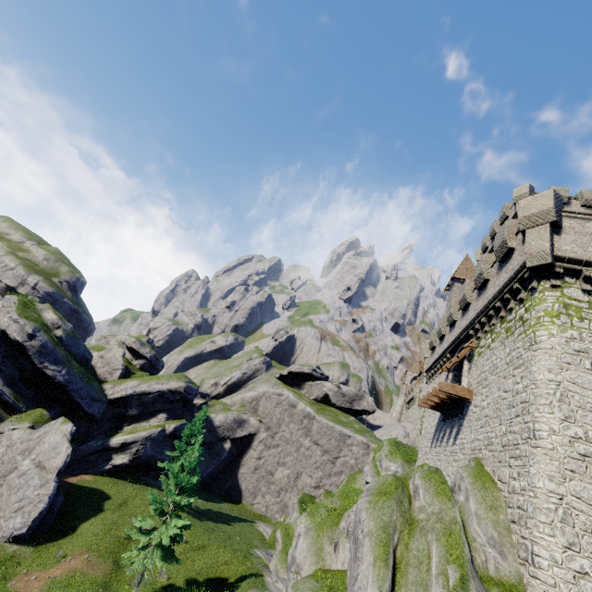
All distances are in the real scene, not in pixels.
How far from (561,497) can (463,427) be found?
826cm

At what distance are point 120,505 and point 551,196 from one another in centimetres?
4285

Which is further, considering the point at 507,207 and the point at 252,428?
the point at 252,428

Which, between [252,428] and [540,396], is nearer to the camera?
[540,396]

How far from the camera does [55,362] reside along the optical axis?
32.8 meters

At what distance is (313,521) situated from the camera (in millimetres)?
21453

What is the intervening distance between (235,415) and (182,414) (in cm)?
975

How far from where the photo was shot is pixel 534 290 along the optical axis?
12.9 m

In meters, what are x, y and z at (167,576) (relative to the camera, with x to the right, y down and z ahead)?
(-10.39, 22.78, 24.02)

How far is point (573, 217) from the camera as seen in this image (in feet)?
43.6

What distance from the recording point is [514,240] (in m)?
15.1

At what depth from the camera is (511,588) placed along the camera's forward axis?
8.80 m

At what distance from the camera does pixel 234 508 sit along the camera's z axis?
41.7 meters

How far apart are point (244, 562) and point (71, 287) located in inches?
2226

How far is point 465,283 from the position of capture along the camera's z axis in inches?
819

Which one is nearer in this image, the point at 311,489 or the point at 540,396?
the point at 540,396

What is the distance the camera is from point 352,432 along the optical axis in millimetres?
43250

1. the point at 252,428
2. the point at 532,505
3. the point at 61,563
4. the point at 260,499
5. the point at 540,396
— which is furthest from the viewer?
the point at 252,428

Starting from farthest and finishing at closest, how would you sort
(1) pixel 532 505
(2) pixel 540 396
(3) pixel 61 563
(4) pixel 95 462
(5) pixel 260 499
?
(5) pixel 260 499 > (4) pixel 95 462 > (3) pixel 61 563 > (2) pixel 540 396 > (1) pixel 532 505

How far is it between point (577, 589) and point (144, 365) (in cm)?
5031

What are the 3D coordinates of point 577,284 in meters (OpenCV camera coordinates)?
(11.61, -0.48, 12.20)

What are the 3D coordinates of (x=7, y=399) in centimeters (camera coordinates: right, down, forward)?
(-2983, 1068, 3064)

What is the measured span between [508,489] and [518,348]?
5635 mm
